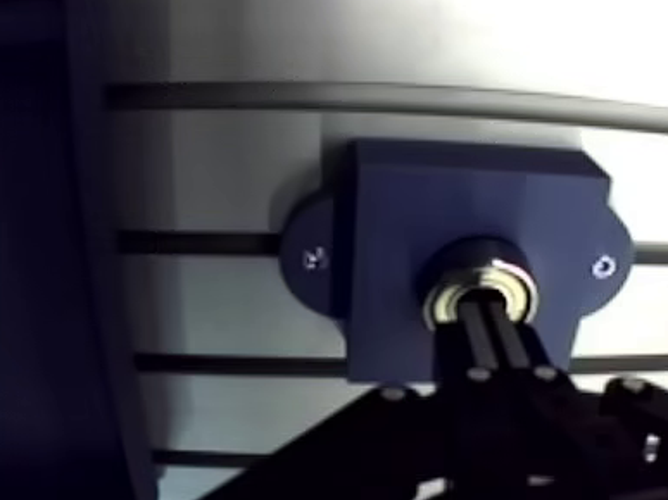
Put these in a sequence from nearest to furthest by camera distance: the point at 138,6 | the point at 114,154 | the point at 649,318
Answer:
1. the point at 138,6
2. the point at 114,154
3. the point at 649,318

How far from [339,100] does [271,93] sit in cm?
2.1

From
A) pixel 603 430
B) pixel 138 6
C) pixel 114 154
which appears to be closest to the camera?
pixel 603 430

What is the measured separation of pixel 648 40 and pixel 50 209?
0.649 ft

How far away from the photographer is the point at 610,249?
0.21 meters

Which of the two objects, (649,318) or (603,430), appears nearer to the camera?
(603,430)

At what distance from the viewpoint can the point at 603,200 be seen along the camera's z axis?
184 mm

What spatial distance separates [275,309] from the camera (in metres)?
0.23

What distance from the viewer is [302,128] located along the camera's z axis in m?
0.20

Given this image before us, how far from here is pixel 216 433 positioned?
255 mm

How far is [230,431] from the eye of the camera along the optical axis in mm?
254

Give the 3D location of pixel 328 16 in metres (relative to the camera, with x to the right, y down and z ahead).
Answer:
(-0.002, -0.067, 0.182)

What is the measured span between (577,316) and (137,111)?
0.15 meters

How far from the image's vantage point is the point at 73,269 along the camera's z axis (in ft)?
0.70

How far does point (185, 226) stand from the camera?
21.2cm

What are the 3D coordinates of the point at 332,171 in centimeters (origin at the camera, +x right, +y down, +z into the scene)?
(-0.1, -2.4, 20.5)

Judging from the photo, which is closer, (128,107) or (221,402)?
(128,107)

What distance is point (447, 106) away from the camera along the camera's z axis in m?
0.20

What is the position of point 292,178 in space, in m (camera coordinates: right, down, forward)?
(-0.013, -0.022, 0.206)

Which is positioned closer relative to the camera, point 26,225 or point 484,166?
point 484,166

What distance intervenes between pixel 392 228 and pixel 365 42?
5.5cm

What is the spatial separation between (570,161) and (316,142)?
77 millimetres
